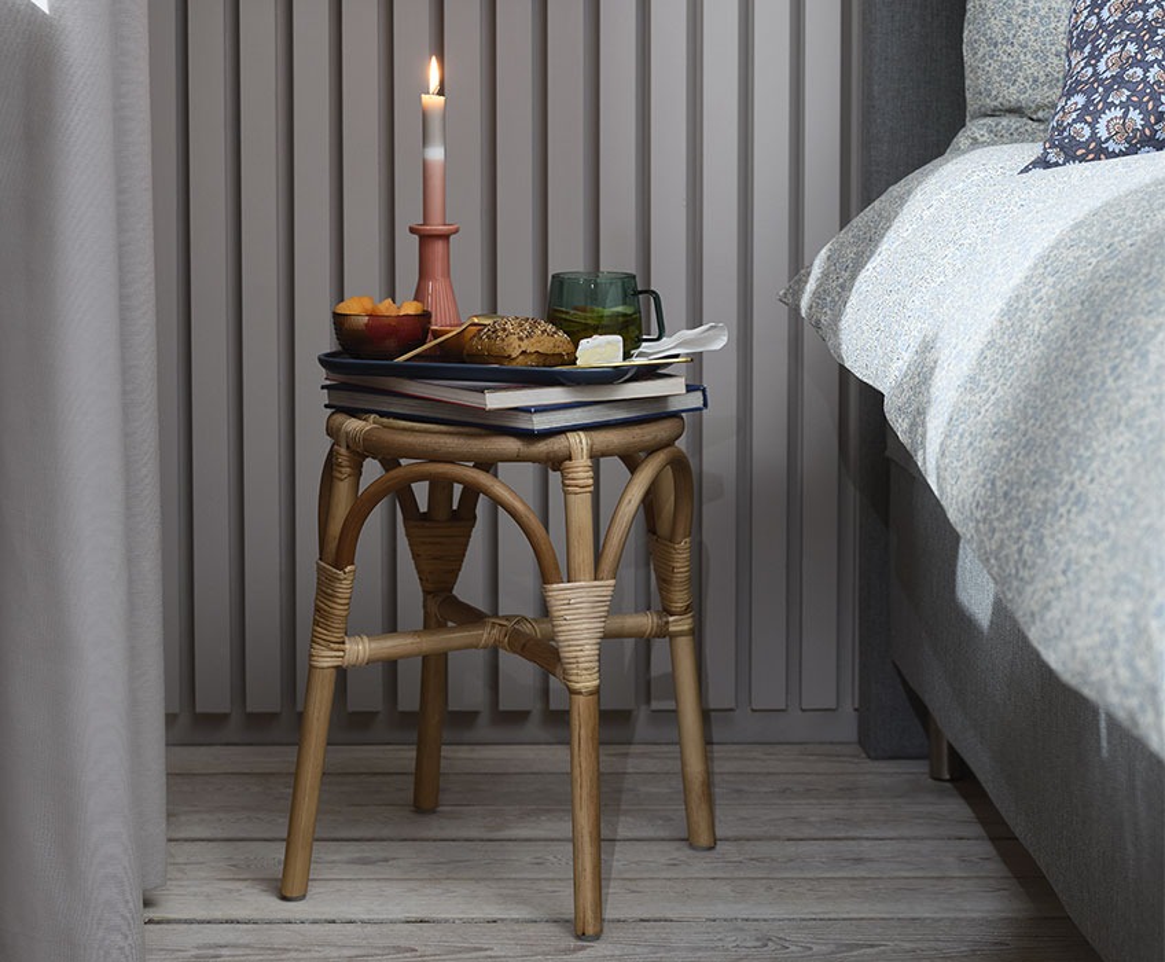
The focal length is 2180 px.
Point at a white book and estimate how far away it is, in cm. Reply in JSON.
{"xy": [514, 415], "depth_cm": 200.8}
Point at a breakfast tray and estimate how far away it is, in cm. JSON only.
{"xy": [495, 370], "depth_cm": 202.5}
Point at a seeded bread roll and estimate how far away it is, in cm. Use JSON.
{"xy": [521, 344], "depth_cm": 204.3}
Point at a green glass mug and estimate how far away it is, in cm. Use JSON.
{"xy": [601, 307], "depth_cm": 211.9}
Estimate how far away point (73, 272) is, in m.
1.780
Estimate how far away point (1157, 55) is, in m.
1.958
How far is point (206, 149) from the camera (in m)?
2.580
